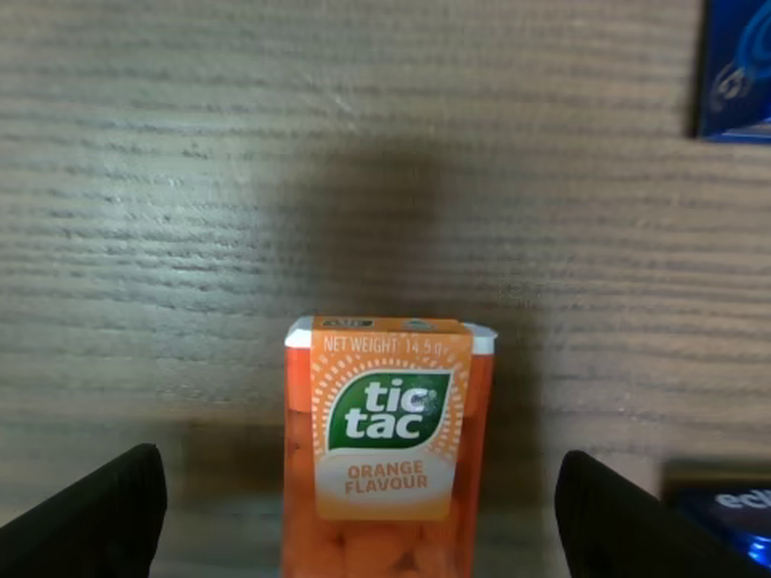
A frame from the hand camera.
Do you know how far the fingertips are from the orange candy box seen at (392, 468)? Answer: Around 1.4cm to the orange candy box seen at (392, 468).
